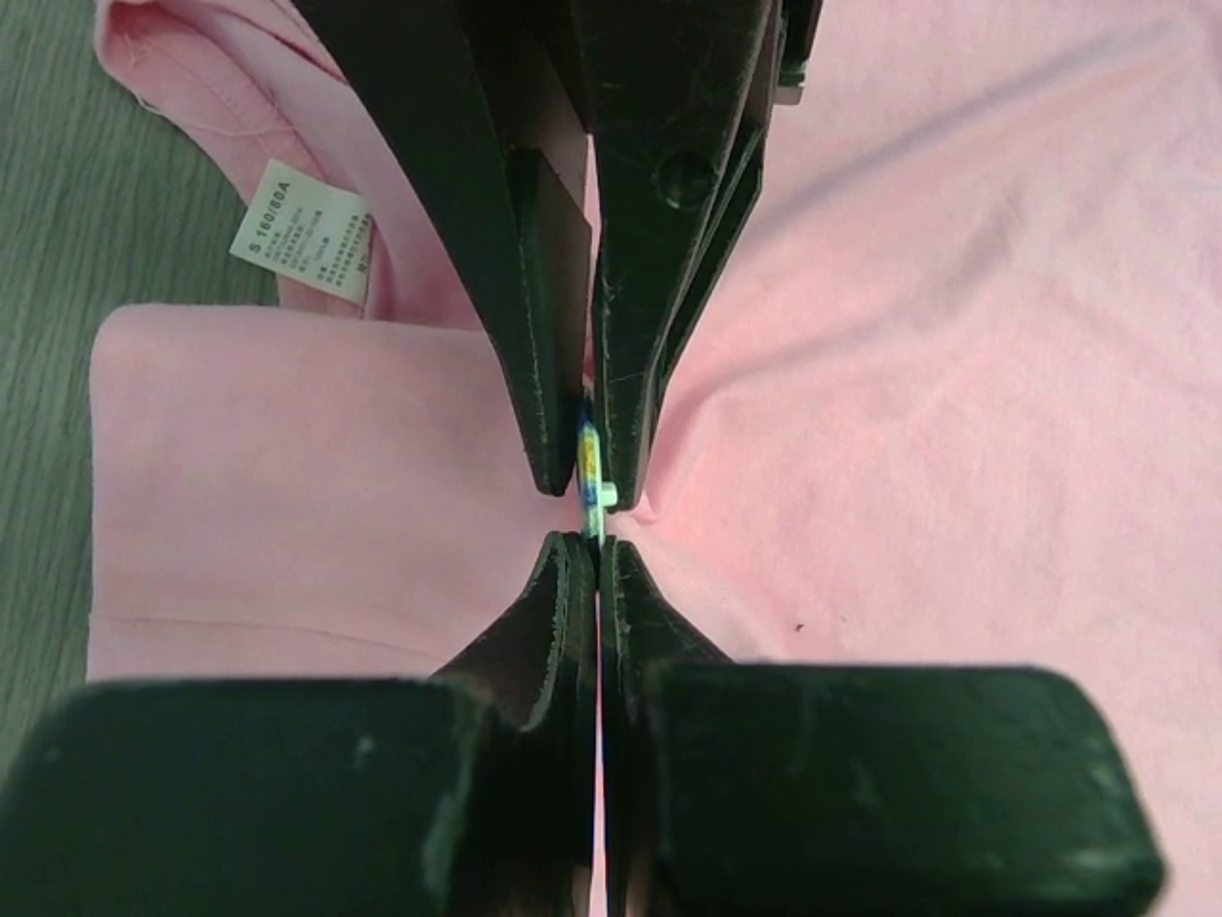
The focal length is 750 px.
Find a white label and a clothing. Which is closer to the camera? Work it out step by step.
White label: at (308, 228), depth ≈ 22.7 cm
Clothing: at (940, 444), depth ≈ 26.4 cm
Compare the depths: 22.7 < 26.4
Closer to the camera: white label
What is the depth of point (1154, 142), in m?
0.30
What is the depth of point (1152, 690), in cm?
27.2
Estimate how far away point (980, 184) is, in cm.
28.1
